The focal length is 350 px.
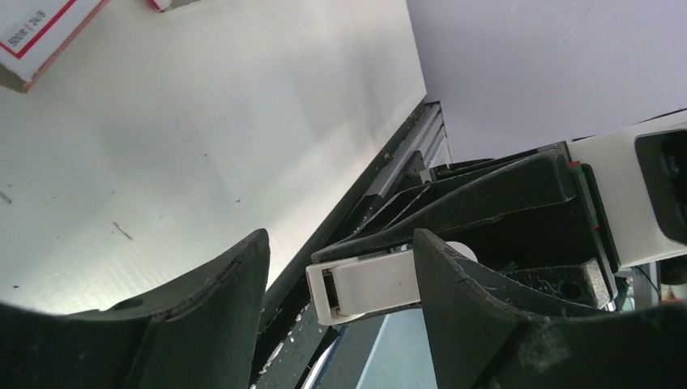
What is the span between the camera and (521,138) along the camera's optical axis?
68.2 cm

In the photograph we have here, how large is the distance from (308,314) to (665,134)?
0.837 ft

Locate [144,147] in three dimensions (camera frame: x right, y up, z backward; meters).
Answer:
(-0.108, 0.027, -0.186)

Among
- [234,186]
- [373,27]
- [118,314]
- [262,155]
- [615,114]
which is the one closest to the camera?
[118,314]

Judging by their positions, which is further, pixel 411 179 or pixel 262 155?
pixel 411 179

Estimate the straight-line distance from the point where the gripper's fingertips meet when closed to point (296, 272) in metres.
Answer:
0.167

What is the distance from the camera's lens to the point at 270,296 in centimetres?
27.4

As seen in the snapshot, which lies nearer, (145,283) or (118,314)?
(118,314)

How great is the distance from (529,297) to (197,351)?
2.93 inches

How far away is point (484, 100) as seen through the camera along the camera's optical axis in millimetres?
674

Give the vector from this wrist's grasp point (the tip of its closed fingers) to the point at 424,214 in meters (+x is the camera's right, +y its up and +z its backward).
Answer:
(0.039, 0.009, -0.017)

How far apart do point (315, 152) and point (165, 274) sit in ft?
0.574

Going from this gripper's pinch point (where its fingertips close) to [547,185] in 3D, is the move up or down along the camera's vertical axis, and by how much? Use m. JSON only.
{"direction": "up", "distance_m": 0.022}

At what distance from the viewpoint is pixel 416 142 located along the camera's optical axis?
0.572 meters

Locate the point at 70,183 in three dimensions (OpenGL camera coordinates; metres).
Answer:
(-0.124, 0.006, -0.155)

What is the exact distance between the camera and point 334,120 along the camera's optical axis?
0.361m

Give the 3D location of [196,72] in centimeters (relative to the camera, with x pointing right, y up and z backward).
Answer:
(-9.4, 7.8, -21.8)

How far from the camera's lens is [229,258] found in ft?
0.353

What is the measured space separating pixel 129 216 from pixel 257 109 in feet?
0.406

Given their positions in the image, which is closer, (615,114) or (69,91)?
(69,91)

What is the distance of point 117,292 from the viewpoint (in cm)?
16.9

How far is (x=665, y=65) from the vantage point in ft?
1.769

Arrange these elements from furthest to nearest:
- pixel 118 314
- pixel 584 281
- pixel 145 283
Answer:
pixel 145 283 → pixel 584 281 → pixel 118 314

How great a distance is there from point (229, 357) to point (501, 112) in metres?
0.697

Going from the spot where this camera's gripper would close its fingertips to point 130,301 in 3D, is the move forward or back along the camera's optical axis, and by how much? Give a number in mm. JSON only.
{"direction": "back", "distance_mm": 72}

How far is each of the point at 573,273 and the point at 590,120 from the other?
2.006 ft

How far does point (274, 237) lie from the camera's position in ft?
0.886
